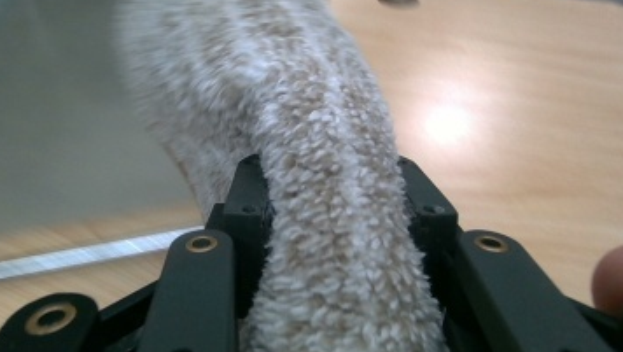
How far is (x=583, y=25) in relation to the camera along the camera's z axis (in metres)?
0.404

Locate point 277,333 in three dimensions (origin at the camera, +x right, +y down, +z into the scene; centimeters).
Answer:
(-0.6, 2.7, 6.7)

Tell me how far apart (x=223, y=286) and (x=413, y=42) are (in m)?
0.356

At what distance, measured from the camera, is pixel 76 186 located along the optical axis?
226 mm

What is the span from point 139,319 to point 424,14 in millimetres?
427

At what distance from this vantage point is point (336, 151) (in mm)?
82

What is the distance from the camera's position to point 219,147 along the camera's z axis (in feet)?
0.340

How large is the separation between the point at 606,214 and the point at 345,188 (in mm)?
225

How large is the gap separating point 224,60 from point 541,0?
49.0cm

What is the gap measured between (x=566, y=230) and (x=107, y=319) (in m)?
0.236

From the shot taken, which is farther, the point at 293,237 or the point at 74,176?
the point at 74,176

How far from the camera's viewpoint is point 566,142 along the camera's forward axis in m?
0.272

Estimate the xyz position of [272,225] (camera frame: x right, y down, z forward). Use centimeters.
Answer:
(-0.8, 1.0, 7.9)

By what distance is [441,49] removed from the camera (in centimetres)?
35.9

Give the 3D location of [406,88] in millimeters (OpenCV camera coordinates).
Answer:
(77, -72, 312)

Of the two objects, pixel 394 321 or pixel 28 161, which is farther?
pixel 28 161

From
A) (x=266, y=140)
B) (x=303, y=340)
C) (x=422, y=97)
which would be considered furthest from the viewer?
(x=422, y=97)

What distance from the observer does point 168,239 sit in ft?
0.669

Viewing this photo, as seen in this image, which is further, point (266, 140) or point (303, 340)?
point (266, 140)

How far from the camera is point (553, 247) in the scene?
0.695 feet

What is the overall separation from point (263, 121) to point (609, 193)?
248mm

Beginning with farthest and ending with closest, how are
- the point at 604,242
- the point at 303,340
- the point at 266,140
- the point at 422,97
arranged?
the point at 422,97 → the point at 604,242 → the point at 266,140 → the point at 303,340

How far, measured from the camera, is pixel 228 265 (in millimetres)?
66
